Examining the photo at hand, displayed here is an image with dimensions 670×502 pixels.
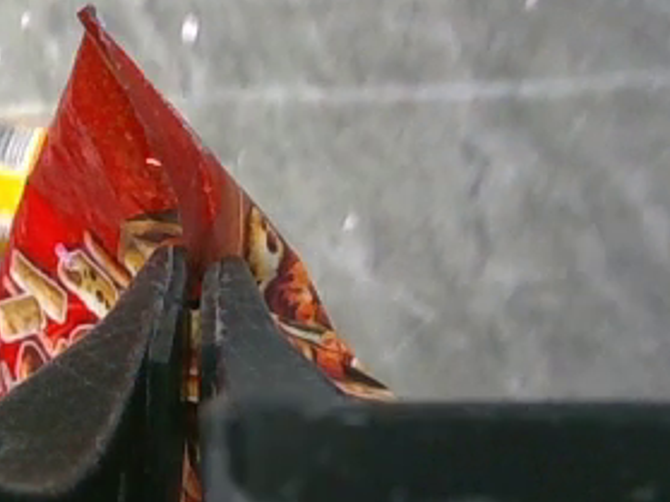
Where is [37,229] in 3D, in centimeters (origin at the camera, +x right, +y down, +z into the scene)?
(-5.9, -0.4, 18.3)

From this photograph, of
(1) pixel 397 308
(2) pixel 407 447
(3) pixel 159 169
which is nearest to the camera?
(2) pixel 407 447

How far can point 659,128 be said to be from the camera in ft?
1.16

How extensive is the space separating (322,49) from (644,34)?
119 millimetres

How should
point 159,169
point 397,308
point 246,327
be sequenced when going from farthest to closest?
1. point 397,308
2. point 159,169
3. point 246,327

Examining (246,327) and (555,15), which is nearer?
(246,327)

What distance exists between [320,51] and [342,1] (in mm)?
21

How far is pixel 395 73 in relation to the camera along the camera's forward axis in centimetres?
35.8

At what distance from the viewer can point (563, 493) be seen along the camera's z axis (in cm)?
3.5

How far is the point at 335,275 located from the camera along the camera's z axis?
1.172 ft

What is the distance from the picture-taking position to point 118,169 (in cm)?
15.5

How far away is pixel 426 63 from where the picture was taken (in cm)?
35.8

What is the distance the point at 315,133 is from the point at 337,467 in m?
0.33

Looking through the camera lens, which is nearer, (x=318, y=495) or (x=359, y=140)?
(x=318, y=495)

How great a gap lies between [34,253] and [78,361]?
9.7 cm

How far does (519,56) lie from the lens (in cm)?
35.6

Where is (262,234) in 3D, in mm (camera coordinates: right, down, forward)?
(-12, -3, 158)

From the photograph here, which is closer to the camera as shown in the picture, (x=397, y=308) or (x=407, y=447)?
(x=407, y=447)

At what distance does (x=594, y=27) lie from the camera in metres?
0.35

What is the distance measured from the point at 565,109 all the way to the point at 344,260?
0.10m

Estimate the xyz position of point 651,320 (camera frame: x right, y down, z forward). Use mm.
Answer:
(112, 24, 351)

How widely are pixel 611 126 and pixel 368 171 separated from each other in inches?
3.53

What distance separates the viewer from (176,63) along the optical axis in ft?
1.19
